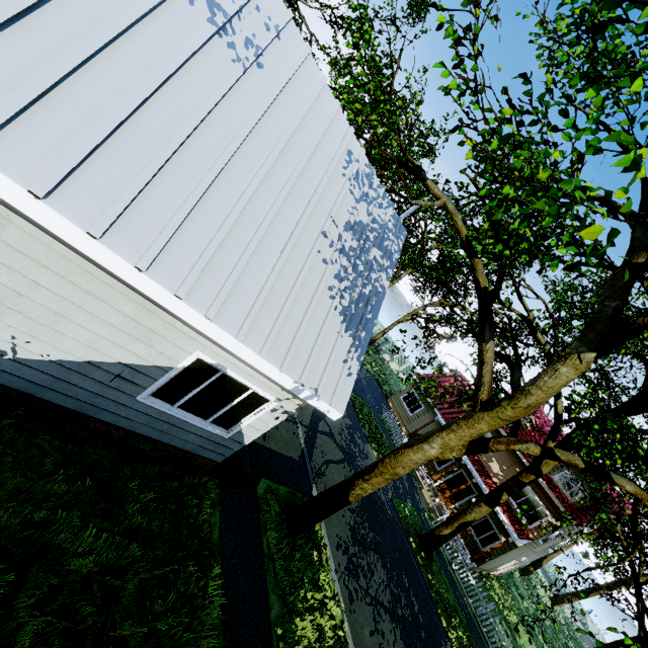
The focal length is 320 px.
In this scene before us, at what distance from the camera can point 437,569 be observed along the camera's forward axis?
48.9 feet

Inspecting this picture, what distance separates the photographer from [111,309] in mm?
4191

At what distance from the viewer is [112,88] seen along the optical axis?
3293mm

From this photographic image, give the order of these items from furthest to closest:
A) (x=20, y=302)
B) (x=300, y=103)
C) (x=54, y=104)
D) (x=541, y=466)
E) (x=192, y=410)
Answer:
1. (x=541, y=466)
2. (x=192, y=410)
3. (x=300, y=103)
4. (x=20, y=302)
5. (x=54, y=104)

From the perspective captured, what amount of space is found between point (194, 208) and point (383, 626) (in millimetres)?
11653

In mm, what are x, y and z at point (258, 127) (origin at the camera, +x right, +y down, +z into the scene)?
(-942, -2840, 4672)

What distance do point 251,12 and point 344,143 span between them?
232 centimetres

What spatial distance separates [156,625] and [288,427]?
6.91m

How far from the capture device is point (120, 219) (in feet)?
11.0

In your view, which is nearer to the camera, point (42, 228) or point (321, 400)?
point (42, 228)

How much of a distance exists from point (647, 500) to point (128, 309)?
1073 cm

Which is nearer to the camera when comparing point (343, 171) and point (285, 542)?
point (343, 171)

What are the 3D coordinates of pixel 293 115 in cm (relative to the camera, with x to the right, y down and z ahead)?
(-49, -333, 518)

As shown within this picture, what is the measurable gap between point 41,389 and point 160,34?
191 inches

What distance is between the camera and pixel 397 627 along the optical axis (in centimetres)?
966

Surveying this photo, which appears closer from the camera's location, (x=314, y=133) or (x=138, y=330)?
(x=138, y=330)

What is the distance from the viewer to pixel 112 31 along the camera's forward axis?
325 centimetres

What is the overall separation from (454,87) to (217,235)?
3.38 meters

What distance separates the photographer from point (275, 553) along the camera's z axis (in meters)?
7.29

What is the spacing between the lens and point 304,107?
5.30 metres

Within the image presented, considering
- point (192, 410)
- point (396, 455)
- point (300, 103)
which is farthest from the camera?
point (396, 455)

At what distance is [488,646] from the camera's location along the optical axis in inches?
563

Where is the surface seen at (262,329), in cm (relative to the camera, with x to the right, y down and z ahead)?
(-90, 8, 474)
